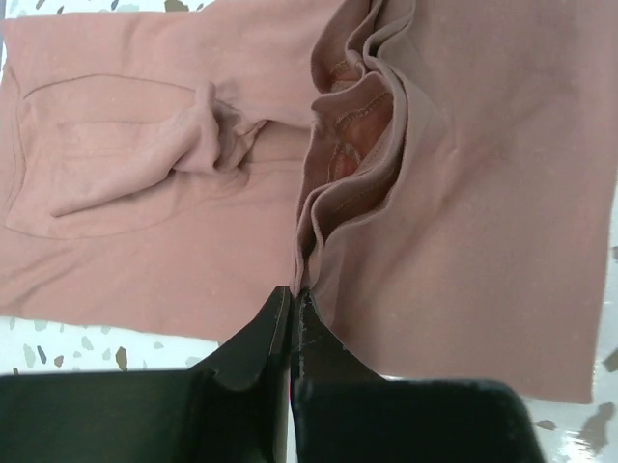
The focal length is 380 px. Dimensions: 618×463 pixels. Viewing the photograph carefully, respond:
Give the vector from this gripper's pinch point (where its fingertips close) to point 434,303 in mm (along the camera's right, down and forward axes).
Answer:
(72, 13, 55)

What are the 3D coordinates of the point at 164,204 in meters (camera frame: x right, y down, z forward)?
(-0.111, -0.023, 0.277)

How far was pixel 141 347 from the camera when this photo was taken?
0.277 metres

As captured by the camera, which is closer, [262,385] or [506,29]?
[262,385]

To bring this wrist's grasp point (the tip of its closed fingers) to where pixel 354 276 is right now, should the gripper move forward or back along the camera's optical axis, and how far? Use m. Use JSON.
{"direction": "forward", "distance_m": 0.055}

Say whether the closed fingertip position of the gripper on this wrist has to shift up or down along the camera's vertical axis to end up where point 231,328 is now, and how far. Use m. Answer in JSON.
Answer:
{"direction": "down", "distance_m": 0.039}

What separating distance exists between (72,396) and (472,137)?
207 mm

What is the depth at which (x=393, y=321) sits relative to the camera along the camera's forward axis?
209mm

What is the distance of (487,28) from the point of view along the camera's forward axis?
197mm

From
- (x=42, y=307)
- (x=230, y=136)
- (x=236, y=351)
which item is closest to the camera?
(x=236, y=351)

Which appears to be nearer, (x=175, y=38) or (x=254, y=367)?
(x=254, y=367)

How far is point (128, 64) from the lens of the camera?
11.44 inches

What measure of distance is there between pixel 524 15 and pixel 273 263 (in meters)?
0.198

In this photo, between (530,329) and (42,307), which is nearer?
(530,329)

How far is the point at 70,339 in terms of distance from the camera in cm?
29.9

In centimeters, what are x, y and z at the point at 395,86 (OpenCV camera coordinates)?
(3.1, -5.8, 14.7)

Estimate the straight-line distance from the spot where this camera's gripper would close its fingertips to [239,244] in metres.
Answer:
0.118

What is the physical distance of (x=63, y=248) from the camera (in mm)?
306

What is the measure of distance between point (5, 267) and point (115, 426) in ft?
1.276

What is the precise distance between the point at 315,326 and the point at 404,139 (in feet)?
0.281

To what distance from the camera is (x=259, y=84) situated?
0.261 metres

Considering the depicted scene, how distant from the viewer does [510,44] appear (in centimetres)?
19.4

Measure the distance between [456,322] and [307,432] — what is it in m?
0.188

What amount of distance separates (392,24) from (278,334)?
0.489 feet

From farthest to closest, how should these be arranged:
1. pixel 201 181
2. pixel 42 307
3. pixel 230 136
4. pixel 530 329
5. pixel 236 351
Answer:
pixel 42 307
pixel 201 181
pixel 230 136
pixel 530 329
pixel 236 351

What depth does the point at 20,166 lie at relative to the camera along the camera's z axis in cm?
32.6

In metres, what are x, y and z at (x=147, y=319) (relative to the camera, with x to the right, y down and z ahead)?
(-0.124, 0.063, 0.276)
